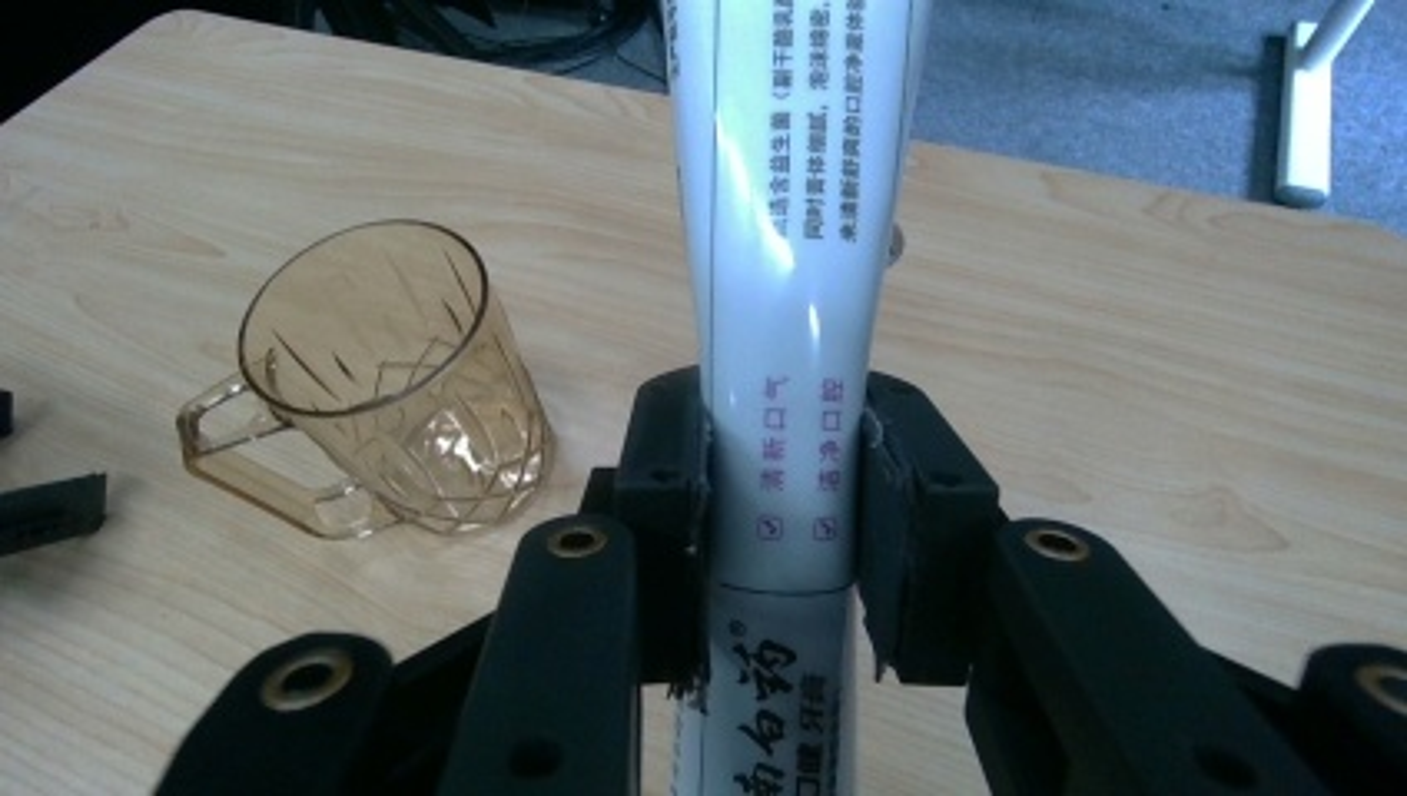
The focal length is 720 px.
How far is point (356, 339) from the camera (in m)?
0.270
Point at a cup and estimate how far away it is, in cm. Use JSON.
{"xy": [383, 373], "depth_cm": 28.9}
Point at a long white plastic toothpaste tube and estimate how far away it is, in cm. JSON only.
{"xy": [794, 71], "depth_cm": 7.8}
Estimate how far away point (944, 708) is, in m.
0.239
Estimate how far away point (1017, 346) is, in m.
0.319
